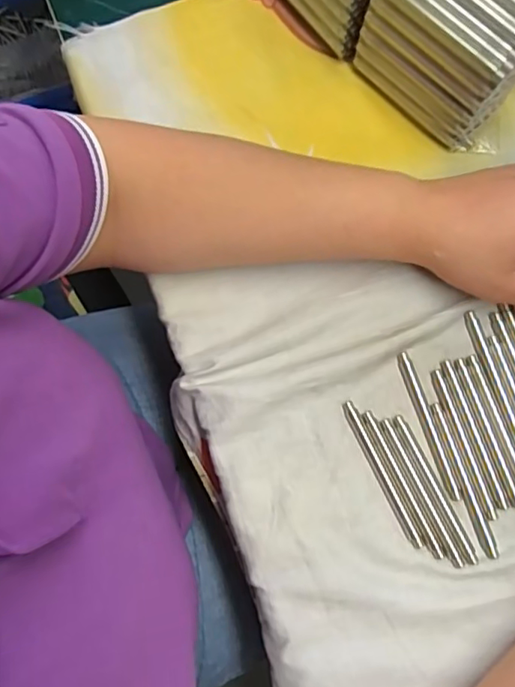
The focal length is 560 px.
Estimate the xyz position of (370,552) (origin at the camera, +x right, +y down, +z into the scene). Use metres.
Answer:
(0.067, 0.124, 0.336)

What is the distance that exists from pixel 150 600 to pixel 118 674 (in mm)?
44

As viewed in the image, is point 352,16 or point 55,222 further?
point 352,16

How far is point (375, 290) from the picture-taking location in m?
0.368

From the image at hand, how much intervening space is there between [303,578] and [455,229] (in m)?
0.220

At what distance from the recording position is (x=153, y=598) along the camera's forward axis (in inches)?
11.73

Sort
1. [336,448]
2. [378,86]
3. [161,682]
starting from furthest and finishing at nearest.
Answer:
[378,86] → [336,448] → [161,682]

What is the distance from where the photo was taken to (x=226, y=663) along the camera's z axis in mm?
484

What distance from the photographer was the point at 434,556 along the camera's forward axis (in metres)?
0.335

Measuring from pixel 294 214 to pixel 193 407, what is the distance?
13.7 cm

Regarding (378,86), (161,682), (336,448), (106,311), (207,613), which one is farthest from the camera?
(106,311)

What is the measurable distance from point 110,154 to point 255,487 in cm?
21.2

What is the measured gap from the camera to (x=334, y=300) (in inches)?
14.30

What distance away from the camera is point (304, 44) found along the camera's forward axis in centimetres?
40.9

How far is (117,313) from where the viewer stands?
57.6cm

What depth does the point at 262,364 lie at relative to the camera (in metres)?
0.358

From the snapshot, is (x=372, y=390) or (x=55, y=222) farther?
(x=372, y=390)

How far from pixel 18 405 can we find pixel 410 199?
0.240 metres

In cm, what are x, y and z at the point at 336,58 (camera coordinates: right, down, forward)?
(5.8, -20.7, 40.3)

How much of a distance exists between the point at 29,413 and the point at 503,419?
10.76 inches

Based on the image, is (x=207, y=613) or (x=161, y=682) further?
(x=207, y=613)

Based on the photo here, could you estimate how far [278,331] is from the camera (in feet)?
1.175

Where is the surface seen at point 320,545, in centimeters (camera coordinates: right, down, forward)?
(3.7, 11.9, 33.3)
